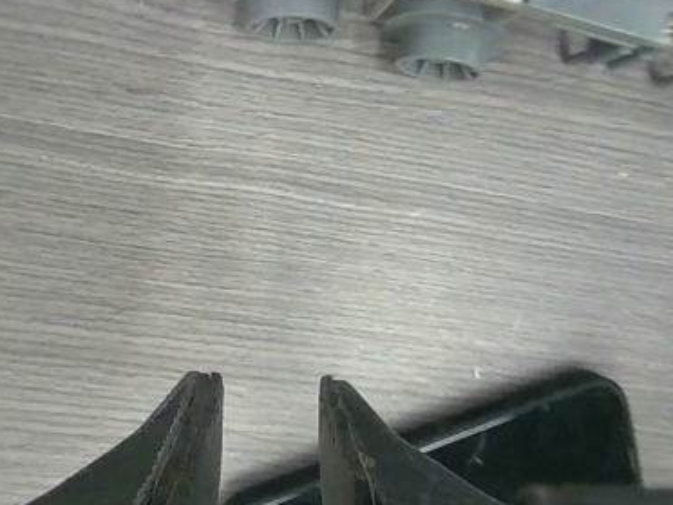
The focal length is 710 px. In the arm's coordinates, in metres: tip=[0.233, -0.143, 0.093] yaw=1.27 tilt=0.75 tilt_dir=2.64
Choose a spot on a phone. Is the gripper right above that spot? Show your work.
Phone: at (561, 429)
Spot straight below the gripper: (223, 332)
Offset right in the picture ≈ 0.116 m
Offset up in the picture ≈ -0.037 m
Picture right, in the arm's axes = (cos(yaw), sin(yaw)) = (cos(1.27), sin(1.27)) = (0.296, 0.955)
Picture up, in the arm's axes = (-sin(yaw), cos(yaw)) = (-0.955, 0.296)
Move = offset right · picture right + offset up · picture up = 0.116 · (0.296, 0.955) + (-0.037) · (-0.955, 0.296) = (0.070, 0.100) m
Target = tip + move = (0.233, -0.143) + (0.070, 0.100) = (0.303, -0.043) m
Length of the move = √(0.070² + 0.100²) = 0.122 m
Lined up (within 0.02 m)? 0.122 ≥ 0.02, so no
